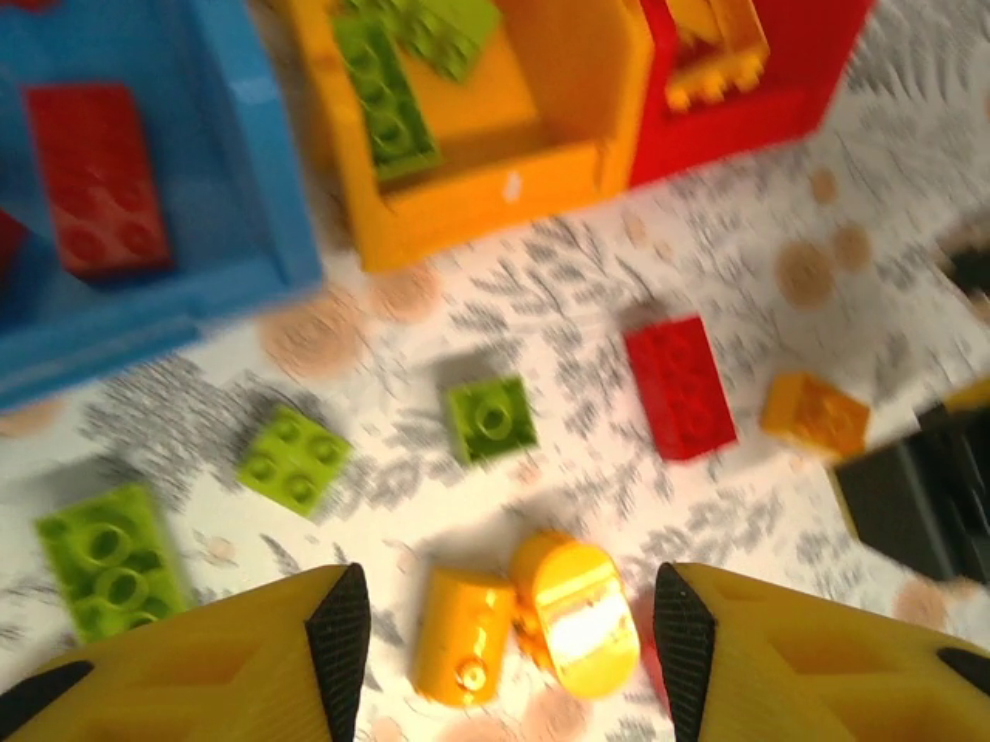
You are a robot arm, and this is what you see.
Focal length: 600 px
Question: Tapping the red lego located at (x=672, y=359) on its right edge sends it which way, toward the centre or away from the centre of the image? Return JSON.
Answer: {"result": "toward the centre"}

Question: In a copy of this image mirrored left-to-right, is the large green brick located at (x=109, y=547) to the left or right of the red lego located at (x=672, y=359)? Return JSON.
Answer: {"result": "right"}

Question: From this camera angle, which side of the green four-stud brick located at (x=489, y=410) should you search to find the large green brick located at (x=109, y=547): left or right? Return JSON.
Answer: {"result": "left"}

